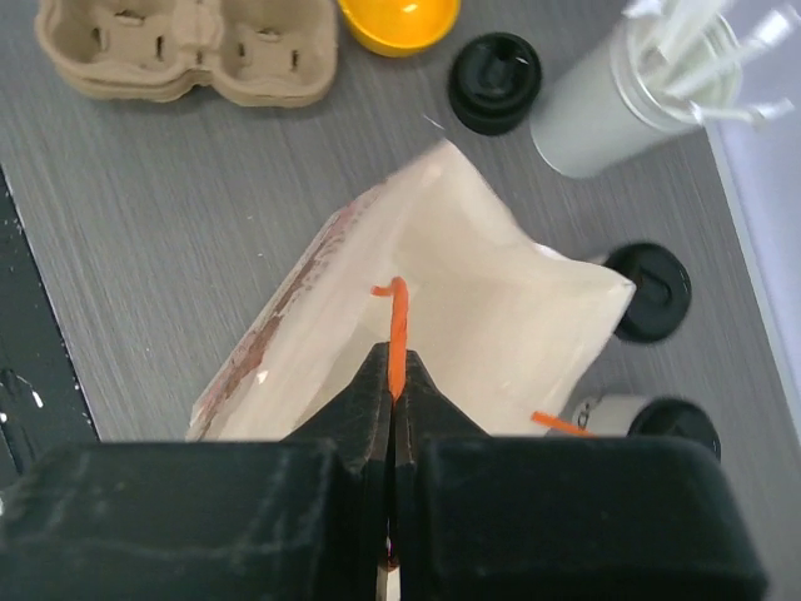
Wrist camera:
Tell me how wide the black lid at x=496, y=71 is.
3.2 inches.
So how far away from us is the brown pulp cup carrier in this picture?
16.9 inches.
